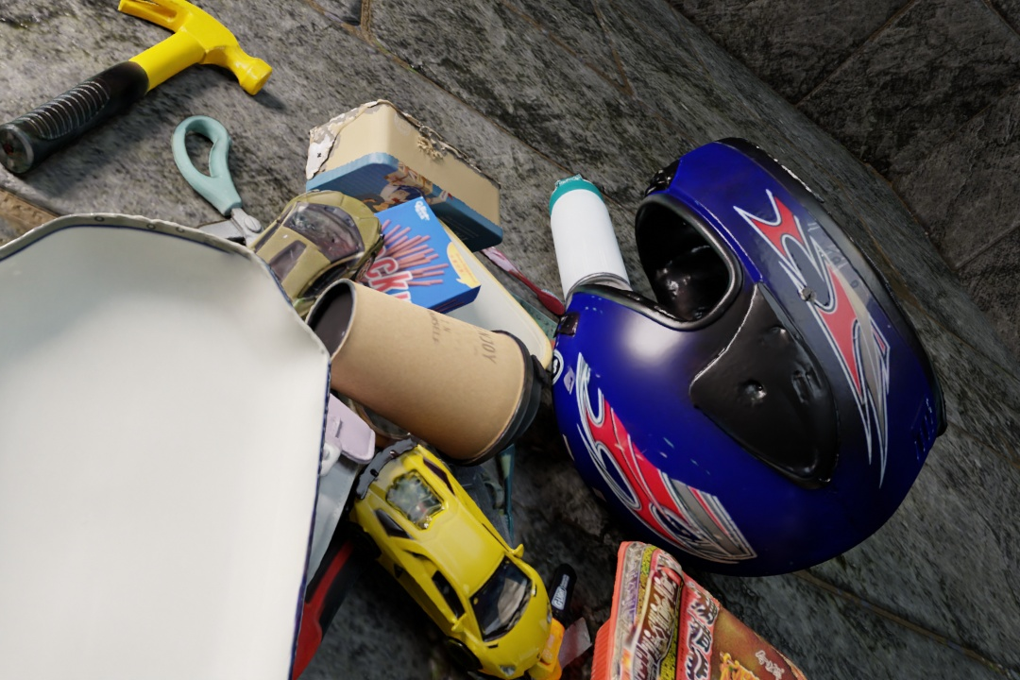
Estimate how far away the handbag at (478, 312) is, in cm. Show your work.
Edge pixels: (394, 207), (393, 439)
Physical span across the line of sight ≈ 17.3 cm
Apparent span = √((394 − 393)² + (439 − 207)²) = 232 px
Focal length ≈ 870 px
Depth = focal length × physical span ÷ apparent span = 870 × 17.3 ÷ 232 = 64.9 cm
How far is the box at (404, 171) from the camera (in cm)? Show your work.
Edge pixels: (311, 131), (499, 202)
Physical span across the line of sight ≈ 16.6 cm
Apparent span = √((499 − 311)² + (202 − 131)²) = 201 px
Depth = focal length × physical span ÷ apparent span = 870 × 16.6 ÷ 201 = 71.9 cm
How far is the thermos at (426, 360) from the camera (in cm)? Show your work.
Edge pixels: (317, 299), (529, 426)
Physical span across the line of sight ≈ 15.3 cm
Apparent span = √((529 − 317)² + (426 − 299)²) = 247 px
Depth = focal length × physical span ÷ apparent span = 870 × 15.3 ÷ 247 = 53.9 cm
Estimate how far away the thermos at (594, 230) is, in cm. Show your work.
Edge pixels: (577, 174), (598, 283)
Physical span across the line of sight ≈ 11.8 cm
Apparent span = √((598 − 577)² + (283 − 174)²) = 111 px
Depth = focal length × physical span ÷ apparent span = 870 × 11.8 ÷ 111 = 92.5 cm
